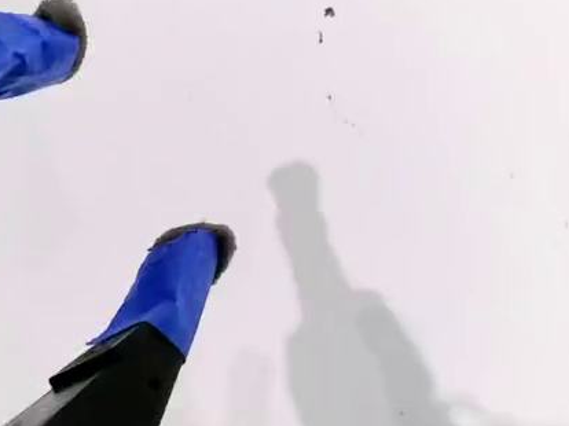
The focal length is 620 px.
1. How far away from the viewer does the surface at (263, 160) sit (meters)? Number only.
0.241
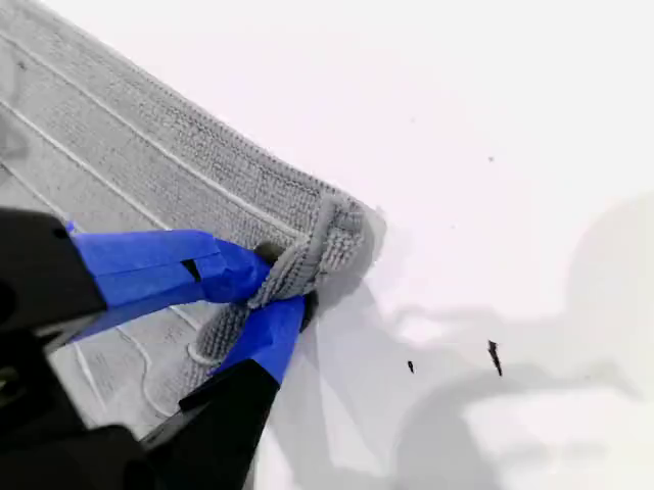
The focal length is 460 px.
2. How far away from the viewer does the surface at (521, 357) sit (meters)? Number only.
0.140
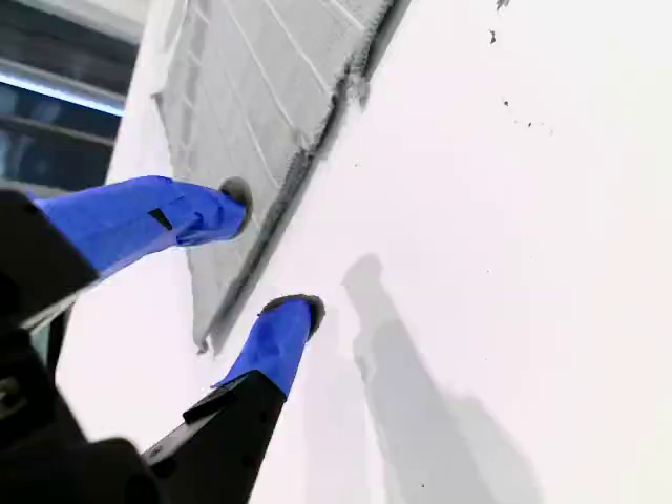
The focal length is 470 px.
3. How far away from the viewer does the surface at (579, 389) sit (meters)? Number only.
0.108
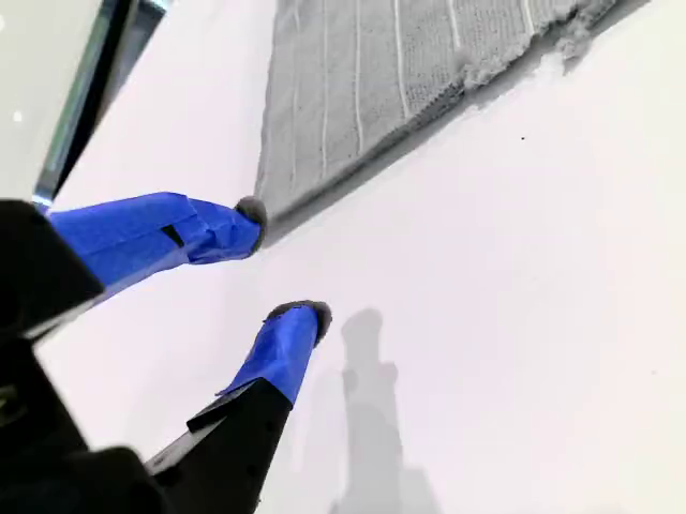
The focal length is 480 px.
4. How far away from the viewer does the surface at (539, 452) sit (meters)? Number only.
0.123
